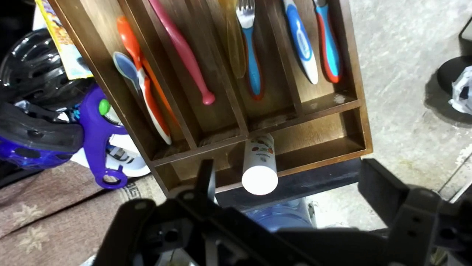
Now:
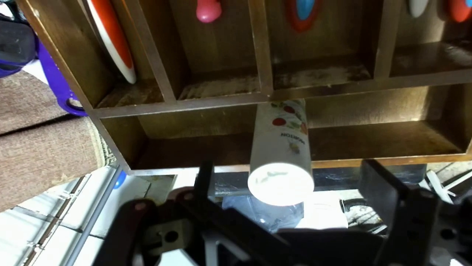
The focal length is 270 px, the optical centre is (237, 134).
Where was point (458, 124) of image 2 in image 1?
[359, 134]
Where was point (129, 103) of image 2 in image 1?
[170, 154]
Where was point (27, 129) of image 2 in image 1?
[72, 206]
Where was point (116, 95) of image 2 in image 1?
[161, 152]
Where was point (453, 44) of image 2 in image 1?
[339, 93]
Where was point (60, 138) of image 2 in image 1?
[99, 209]
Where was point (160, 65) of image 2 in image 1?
[187, 130]
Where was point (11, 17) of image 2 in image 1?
[68, 121]
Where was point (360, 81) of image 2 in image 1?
[292, 119]
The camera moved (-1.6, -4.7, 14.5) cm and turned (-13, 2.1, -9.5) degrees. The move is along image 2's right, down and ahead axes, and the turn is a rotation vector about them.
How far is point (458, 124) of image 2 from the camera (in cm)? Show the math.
Match in image 1: (359, 134)
Lens distortion: small
Corrected for the turn = (359, 134) rotated by (13, -2.1, 9.5) degrees = (353, 92)
Parallax in x = 353 - 458 = -105 px
Pixels from centre = 353 - 237 = 116 px
Depth = (focal length · move right - pixels from centre · move ahead) / parallax = (270 · (-1.6) - 116 · 14.5) / (-105) = (-432 - 1682) / (-105) = -2114 / (-105) = 20.1 cm
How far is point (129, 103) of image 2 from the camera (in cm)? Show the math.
Match in image 1: (170, 154)
Lens distortion: small
Corrected for the turn = (170, 154) rotated by (13, -2.1, 9.5) degrees = (161, 80)
Parallax in x = 161 - 129 = 32 px
Pixels from centre = 161 - 237 = -76 px
Depth = (focal length · move right - pixels from centre · move ahead) / parallax = (270 · (-1.6) - (-76) · 14.5) / 32 = (-432 - (-1102)) / 32 = 670 / 32 = 20.9 cm
